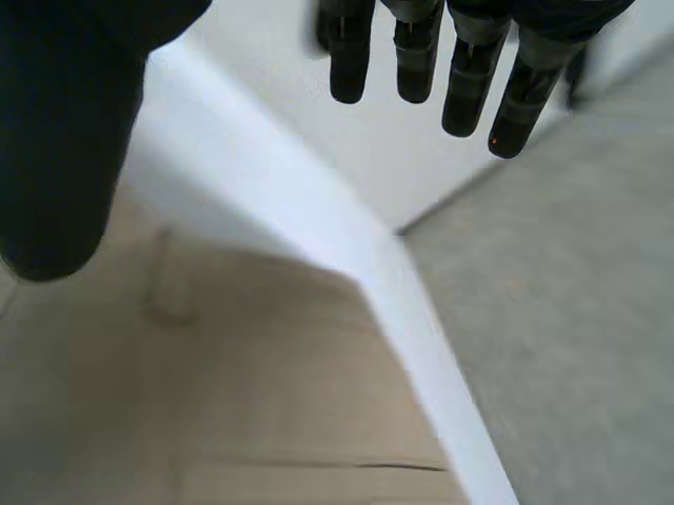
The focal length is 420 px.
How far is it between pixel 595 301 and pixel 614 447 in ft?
0.63

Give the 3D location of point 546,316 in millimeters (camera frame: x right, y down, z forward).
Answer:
(319, 101, 619)

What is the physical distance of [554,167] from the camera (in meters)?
0.74

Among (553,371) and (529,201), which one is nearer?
(553,371)

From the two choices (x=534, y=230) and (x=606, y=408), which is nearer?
(x=606, y=408)

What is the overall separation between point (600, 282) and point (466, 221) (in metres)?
0.27

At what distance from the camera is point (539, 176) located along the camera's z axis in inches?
29.40

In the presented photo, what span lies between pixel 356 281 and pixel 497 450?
31.3 cm

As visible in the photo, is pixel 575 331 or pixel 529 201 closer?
pixel 575 331

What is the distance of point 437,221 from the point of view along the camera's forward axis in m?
0.86

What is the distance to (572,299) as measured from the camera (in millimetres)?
606

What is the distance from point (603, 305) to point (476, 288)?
0.640 ft

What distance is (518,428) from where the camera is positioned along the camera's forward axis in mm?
568

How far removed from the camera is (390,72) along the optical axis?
644 millimetres

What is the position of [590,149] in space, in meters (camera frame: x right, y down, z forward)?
(0.441, -0.170, 0.706)

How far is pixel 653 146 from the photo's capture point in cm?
63.8

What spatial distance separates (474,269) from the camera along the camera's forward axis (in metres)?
0.74

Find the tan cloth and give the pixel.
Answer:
[232, 410]
